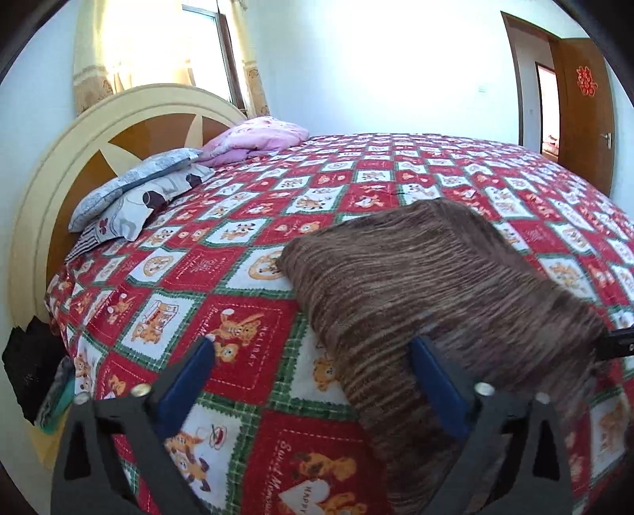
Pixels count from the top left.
In this image, the depth of the spot at (436, 421) is roughly 3.1 inches.
The z-distance from the camera to the spot at (330, 284) is 5.7 inches.
Checking the spot at (121, 340) against the spot at (115, 270), the one with less depth is the spot at (121, 340).
The photo places the spot at (495, 200) at a depth of 13.1 inches.
The straight-line distance between the spot at (495, 200) and the spot at (121, 340) is 23.1 inches.
